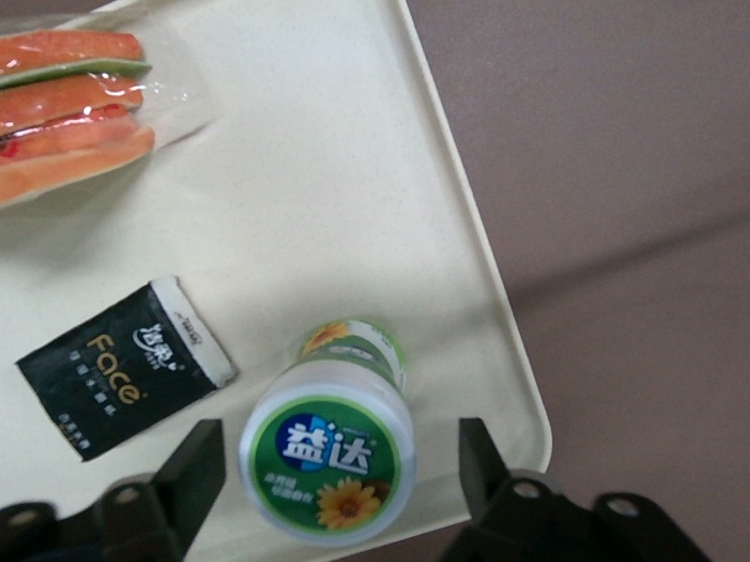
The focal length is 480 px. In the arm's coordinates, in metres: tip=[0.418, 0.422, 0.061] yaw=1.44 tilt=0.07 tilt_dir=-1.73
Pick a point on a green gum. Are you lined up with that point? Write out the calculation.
Green gum: at (330, 457)
Where the gripper would land: (344, 429)
Offset right in the image ≈ -0.002 m
Offset up in the image ≈ 0.000 m
Image right, in the arm's axes = (cos(yaw), sin(yaw)) = (cos(1.44), sin(1.44)) = (0.130, 0.991)
Image up, in the arm's axes = (-sin(yaw), cos(yaw)) = (-0.991, 0.130)
Move = offset right * image right + offset up * image up = -0.002 * (0.130, 0.991) + 0.000 * (-0.991, 0.130) = (0.000, -0.002) m
Target = tip + move = (0.418, 0.422) + (0.000, -0.002) = (0.418, 0.420) m
Distance to move = sqrt(0.000^2 + (-0.002)^2) = 0.002 m
Lined up (within 0.02 m)? 0.002 < 0.02, so yes
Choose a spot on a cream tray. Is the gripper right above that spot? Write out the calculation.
Cream tray: at (321, 192)
Where the gripper would land: (344, 429)
Offset right in the image ≈ -0.017 m
Offset up in the image ≈ 0.078 m
Image right, in the arm's axes = (cos(yaw), sin(yaw)) = (cos(1.44), sin(1.44)) = (0.130, 0.991)
Image up, in the arm's axes = (-sin(yaw), cos(yaw)) = (-0.991, 0.130)
Move = offset right * image right + offset up * image up = -0.017 * (0.130, 0.991) + 0.078 * (-0.991, 0.130) = (-0.080, -0.007) m
Target = tip + move = (0.418, 0.422) + (-0.080, -0.007) = (0.338, 0.415) m
Distance to move = sqrt((-0.080)^2 + (-0.007)^2) = 0.080 m
Lined up (within 0.02 m)? 0.080 >= 0.02, so no
